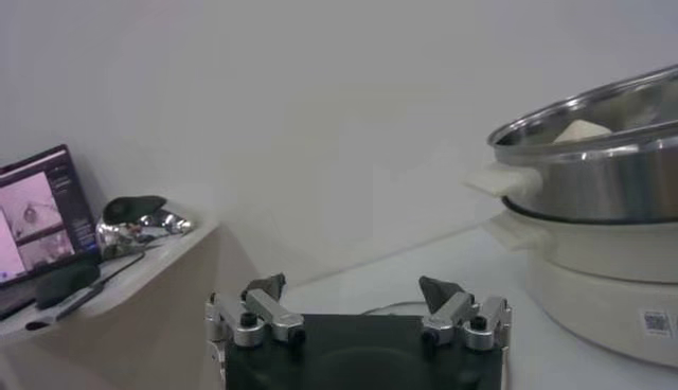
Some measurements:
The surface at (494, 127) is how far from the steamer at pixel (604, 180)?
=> 443 millimeters
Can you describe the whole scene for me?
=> A black and silver gripper reaches in from the bottom of the view over a white surface. On the right is a stacked pot with a metal upper tier and cream-coloured handles, holding a whitish item. On the left, an open laptop sits beside a shiny silver and dark object, with a plain light wall behind everything.
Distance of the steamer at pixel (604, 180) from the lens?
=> 264 millimeters
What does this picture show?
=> A robot gripper faces a pale wall, with a steel-and-cream steamer pot on the right and a laptop on a white surface to the left.
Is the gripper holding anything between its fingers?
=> No, nothing is held between its fingers.
